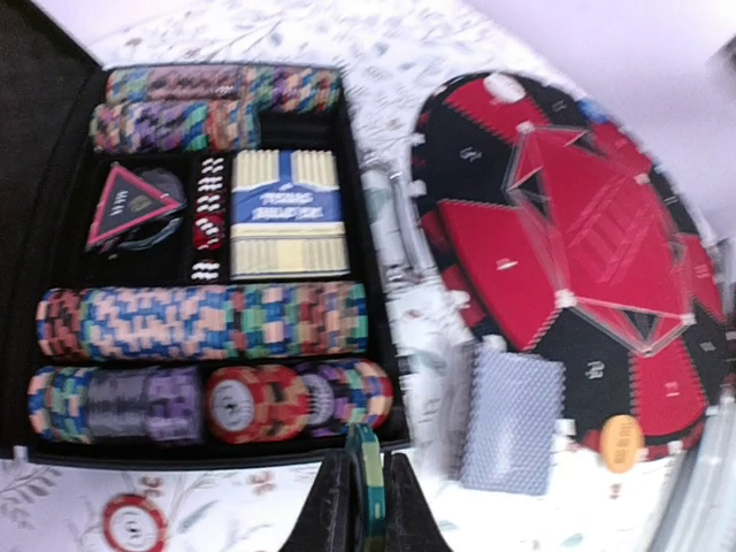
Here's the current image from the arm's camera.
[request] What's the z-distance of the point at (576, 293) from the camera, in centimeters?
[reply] Roughly 30.0 centimeters.
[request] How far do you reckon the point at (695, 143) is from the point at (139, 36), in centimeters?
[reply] The distance is about 77.2 centimeters.
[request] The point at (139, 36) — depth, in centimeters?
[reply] Depth: 31.9 centimeters.
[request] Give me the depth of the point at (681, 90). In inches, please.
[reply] 16.5 inches or so.
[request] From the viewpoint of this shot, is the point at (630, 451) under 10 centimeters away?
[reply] No.
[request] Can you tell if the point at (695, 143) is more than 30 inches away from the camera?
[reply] No.
